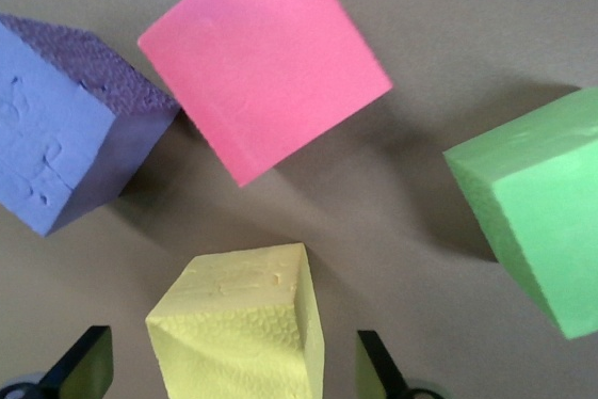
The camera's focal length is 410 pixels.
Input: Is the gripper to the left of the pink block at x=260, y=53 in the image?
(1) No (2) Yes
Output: 2
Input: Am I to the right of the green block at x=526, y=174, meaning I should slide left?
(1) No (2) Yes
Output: 1
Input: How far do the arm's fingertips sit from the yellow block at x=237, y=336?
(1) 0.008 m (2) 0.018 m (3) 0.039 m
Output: 2
